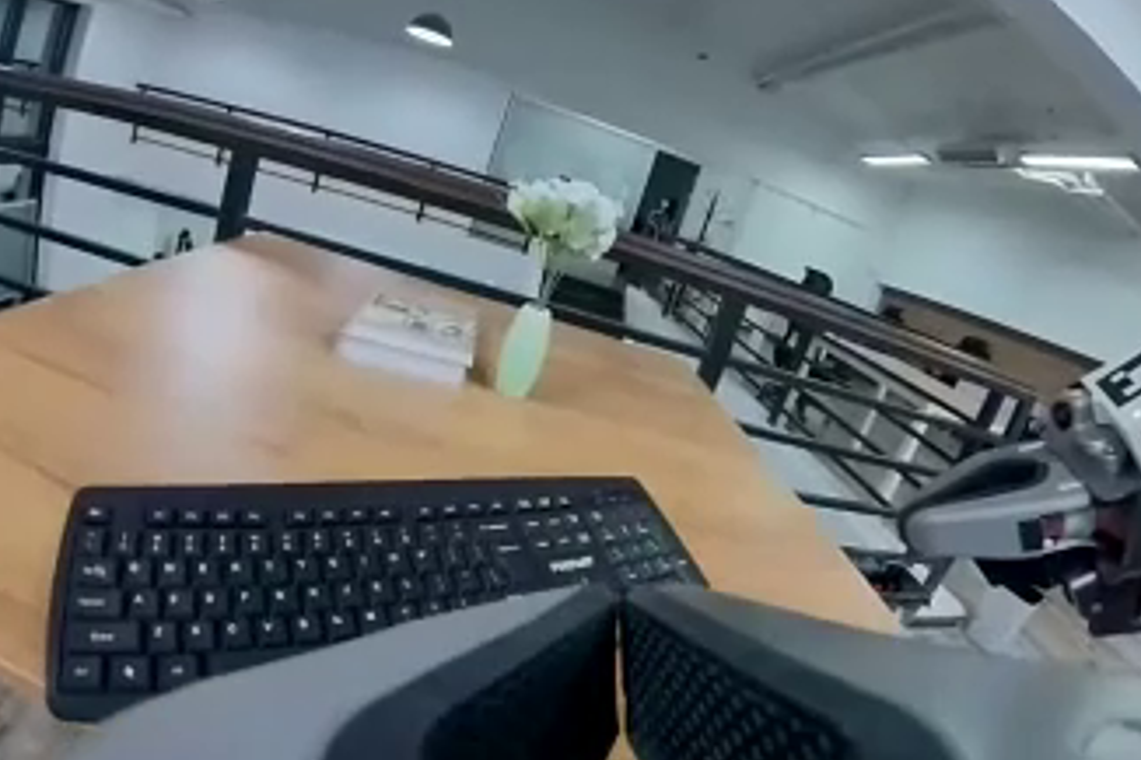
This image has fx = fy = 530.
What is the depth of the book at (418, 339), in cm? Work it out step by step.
Actual span ≈ 16.9 cm
Endpoints: (348, 322), (471, 352)
Span in pixels = √((471 - 348)² + (352 - 322)²) = 127 px
Depth = focal length × actual span / span in pixels = 530 × 16.9 / 127 = 70.5 cm
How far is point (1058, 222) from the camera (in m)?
5.021
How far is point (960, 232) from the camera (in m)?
6.094
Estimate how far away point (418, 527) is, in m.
0.347
